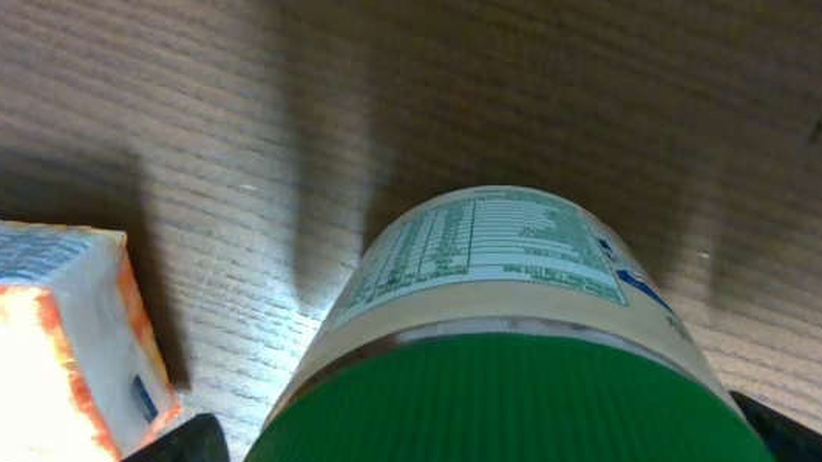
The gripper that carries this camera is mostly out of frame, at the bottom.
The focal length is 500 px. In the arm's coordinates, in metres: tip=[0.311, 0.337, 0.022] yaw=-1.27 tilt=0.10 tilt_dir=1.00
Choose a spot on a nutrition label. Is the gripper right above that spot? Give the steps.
Nutrition label: at (509, 234)
Where the gripper would land: (465, 361)
Offset right in the picture ≈ 0.008 m
Offset up in the picture ≈ 0.042 m
Picture right, in the arm's axes = (cos(yaw), sin(yaw)) = (cos(-1.27), sin(-1.27)) = (0.296, -0.955)
Picture up, in the arm's axes = (-sin(yaw), cos(yaw)) = (0.955, 0.296)
Move = offset right * picture right + offset up * picture up = 0.008 * (0.296, -0.955) + 0.042 * (0.955, 0.296) = (0.042, 0.005) m
New position = tip + move = (0.311, 0.337) + (0.042, 0.005) = (0.353, 0.342) m
Length of the move = sqrt(0.042^2 + 0.005^2) = 0.042 m
Lined up (within 0.02 m)? 0.042 >= 0.02, so no
